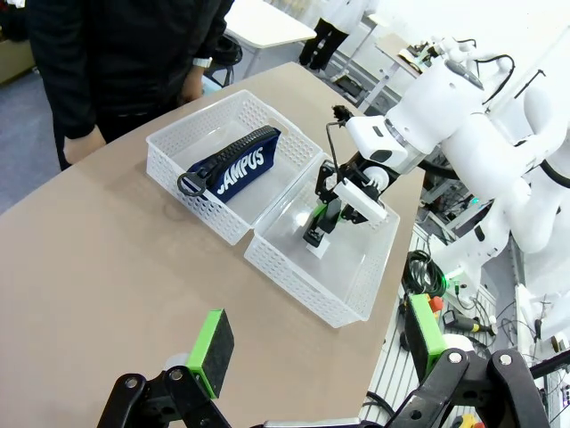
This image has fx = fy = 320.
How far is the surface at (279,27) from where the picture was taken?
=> ~48.8 in
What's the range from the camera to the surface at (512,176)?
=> ~15.1 in
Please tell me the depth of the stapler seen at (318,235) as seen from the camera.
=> ~22.0 in
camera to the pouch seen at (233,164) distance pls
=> ~20.6 in
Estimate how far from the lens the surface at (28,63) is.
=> ~56.2 in
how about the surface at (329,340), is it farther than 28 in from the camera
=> nope
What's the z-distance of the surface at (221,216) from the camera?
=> ~18.3 in
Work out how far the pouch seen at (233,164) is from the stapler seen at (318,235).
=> ~7.4 in
